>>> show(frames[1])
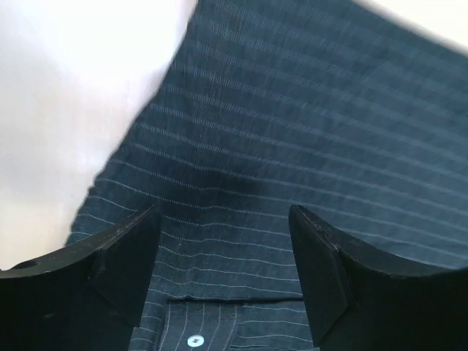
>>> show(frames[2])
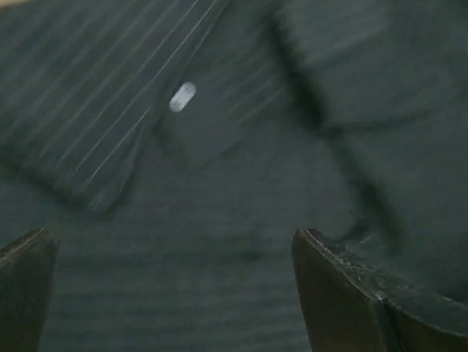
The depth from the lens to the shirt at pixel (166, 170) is 315 mm.
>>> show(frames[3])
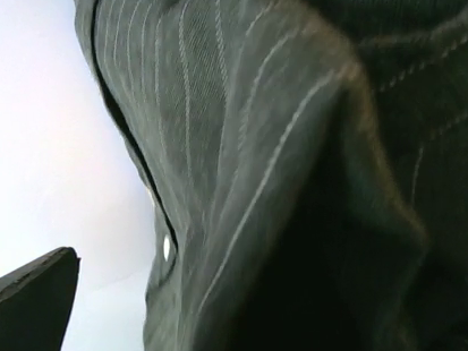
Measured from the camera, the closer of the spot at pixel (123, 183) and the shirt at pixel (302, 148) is the shirt at pixel (302, 148).
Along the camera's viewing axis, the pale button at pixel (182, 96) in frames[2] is 328 mm out.
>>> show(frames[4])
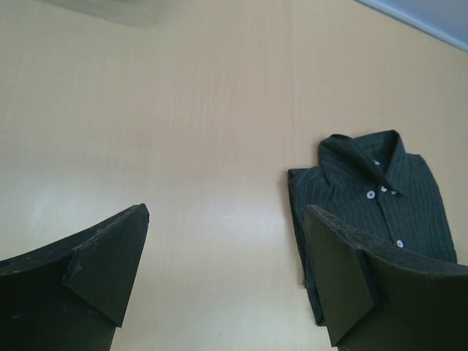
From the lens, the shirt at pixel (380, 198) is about 418 mm away.
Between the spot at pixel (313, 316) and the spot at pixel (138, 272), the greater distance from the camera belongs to the spot at pixel (313, 316).
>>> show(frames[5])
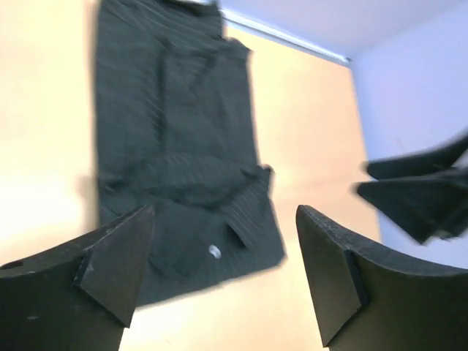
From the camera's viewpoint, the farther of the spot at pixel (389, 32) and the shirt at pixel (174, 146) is the spot at pixel (389, 32).
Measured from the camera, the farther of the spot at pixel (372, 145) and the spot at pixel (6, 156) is the spot at pixel (372, 145).
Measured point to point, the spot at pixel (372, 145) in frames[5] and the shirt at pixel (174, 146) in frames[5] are 579 mm apart.
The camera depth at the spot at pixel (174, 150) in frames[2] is 320 mm.
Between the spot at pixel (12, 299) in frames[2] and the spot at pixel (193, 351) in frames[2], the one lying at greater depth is the spot at pixel (193, 351) in frames[2].
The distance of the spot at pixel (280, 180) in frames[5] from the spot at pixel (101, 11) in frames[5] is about 383 mm.
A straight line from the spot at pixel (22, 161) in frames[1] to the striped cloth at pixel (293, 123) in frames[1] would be 153 mm long.
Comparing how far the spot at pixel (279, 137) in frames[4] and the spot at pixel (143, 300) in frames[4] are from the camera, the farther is the spot at pixel (279, 137) in frames[4].
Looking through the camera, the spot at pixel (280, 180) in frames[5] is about 542 mm away.
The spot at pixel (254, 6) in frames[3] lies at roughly 75 mm from the camera.
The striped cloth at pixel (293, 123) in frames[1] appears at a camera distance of 166 mm.
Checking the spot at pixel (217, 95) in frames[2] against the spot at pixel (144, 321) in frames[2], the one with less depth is the spot at pixel (144, 321) in frames[2].
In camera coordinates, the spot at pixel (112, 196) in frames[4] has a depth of 310 mm.
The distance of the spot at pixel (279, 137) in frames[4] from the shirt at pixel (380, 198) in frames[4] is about 175 mm.
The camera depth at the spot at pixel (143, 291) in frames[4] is 300 mm.
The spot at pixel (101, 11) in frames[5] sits 372 mm from the camera.
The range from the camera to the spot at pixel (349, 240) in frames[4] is 94 mm.
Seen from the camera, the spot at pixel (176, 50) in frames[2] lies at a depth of 330 mm.
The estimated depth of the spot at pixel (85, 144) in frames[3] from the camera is 691 mm.
